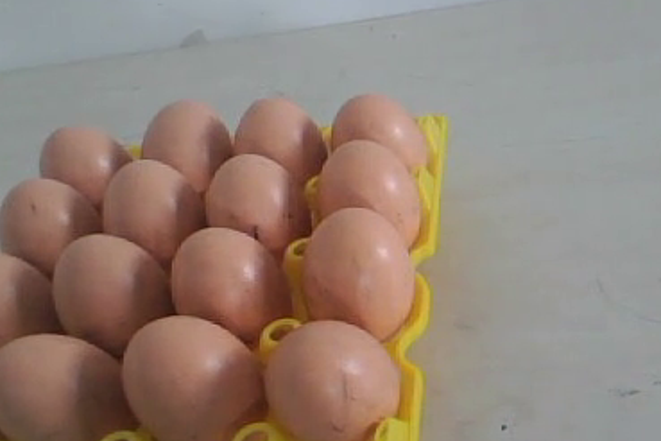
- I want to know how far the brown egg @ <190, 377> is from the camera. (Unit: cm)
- about 29.1 centimeters
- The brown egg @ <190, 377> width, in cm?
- about 4.1 centimeters
